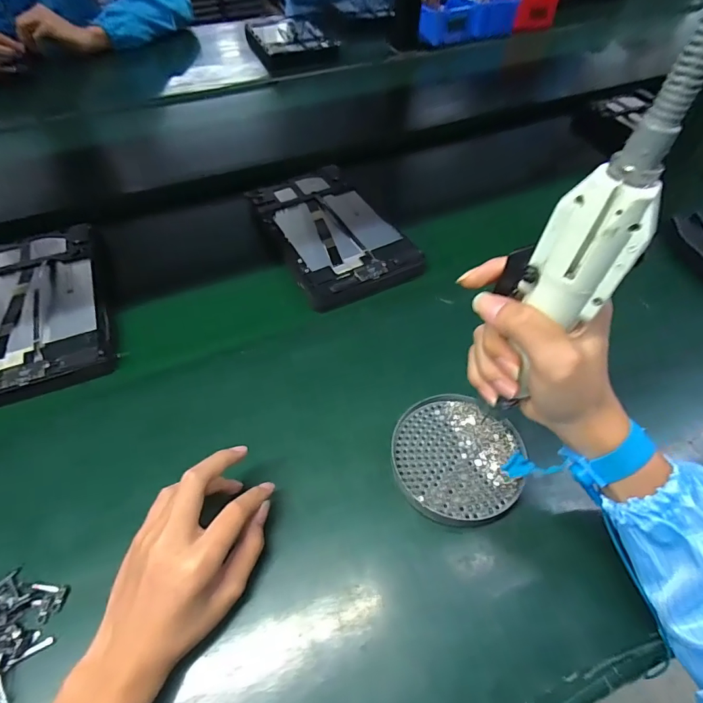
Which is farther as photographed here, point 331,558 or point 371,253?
point 371,253

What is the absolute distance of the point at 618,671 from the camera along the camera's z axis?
292 mm

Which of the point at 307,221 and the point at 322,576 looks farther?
the point at 307,221

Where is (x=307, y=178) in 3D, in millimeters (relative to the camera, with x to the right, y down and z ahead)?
(-64, -255, 629)

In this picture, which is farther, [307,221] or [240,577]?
[307,221]

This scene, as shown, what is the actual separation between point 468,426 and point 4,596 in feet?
1.277

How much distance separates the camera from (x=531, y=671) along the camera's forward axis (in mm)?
292

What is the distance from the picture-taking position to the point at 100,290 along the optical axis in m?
0.509

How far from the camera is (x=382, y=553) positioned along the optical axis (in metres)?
0.345

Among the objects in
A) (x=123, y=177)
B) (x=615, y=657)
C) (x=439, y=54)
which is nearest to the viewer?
(x=615, y=657)

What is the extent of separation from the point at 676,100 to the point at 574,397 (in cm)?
14.3

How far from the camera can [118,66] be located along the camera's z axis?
3.348 feet

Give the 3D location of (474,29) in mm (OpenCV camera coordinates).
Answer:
(281, -739, 980)

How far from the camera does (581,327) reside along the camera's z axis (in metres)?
0.240

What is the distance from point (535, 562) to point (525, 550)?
11mm

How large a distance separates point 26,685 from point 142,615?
0.110 metres

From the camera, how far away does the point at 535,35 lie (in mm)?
1034

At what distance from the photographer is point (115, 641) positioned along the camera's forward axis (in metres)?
0.271

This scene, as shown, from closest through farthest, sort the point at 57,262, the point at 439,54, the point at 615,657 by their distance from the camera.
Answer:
the point at 615,657 → the point at 57,262 → the point at 439,54

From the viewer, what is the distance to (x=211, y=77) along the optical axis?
3.581 feet

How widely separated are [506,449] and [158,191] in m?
1.329

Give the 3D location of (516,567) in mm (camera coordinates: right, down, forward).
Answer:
(130, 170, 336)

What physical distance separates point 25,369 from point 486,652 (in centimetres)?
48.1
